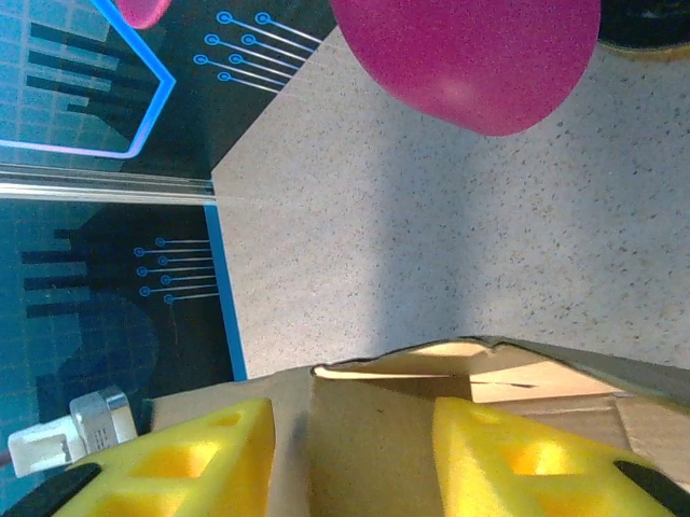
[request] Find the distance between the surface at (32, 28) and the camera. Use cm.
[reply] 43.5
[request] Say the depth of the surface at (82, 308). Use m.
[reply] 0.677
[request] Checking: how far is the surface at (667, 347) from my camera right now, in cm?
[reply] 27.8
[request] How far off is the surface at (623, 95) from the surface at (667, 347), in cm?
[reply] 17.5
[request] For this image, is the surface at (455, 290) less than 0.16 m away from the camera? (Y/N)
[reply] N.
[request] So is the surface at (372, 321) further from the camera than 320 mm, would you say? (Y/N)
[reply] Y.
